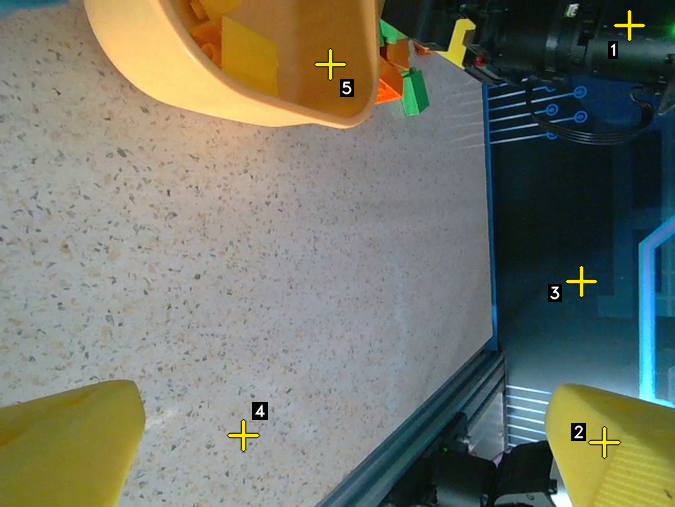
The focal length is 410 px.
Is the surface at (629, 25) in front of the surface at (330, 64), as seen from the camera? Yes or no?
Yes

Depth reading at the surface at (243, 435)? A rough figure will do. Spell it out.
Twenty-five centimetres

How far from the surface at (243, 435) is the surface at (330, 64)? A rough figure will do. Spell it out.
Twenty-four centimetres

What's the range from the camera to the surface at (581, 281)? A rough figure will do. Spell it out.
Sixty-four centimetres

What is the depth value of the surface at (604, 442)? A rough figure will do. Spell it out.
Seven centimetres

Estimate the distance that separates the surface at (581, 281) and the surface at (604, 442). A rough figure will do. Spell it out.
Sixty-six centimetres

